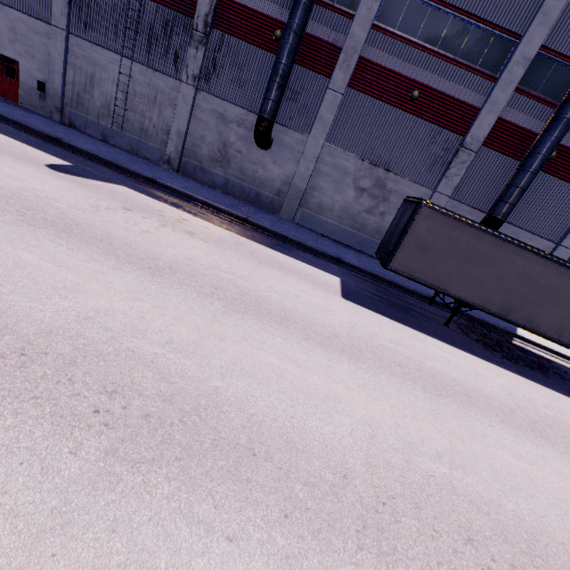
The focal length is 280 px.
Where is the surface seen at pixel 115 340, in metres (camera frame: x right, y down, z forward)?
(-2.62, 0.86, 4.40)

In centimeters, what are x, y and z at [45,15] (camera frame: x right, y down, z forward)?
(-1370, -1544, 1633)

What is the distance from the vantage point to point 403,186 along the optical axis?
667 inches

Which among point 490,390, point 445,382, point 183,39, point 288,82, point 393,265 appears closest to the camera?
point 445,382

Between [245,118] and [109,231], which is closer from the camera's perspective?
[109,231]

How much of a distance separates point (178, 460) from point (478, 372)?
9077 mm

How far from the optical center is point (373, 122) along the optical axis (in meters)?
16.0

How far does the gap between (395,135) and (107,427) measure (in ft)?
60.1

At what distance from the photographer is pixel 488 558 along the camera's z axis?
3.58 m

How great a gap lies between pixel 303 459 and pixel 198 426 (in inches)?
57.8

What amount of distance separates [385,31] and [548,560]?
19946 mm

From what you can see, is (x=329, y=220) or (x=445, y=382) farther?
(x=329, y=220)

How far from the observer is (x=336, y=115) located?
16.2 m

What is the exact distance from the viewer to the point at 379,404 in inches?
216

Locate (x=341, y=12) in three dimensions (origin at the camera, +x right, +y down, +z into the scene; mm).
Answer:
(2891, -13956, 14570)

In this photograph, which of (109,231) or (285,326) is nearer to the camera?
(285,326)

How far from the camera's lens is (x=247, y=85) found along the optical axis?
1622 cm

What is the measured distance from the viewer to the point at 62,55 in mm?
16719

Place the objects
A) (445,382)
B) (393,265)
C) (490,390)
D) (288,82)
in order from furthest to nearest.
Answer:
(288,82) > (393,265) > (490,390) > (445,382)

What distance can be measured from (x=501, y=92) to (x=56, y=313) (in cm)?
2071

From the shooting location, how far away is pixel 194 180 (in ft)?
59.6

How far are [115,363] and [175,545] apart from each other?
238cm

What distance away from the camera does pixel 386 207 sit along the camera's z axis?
17.5 m
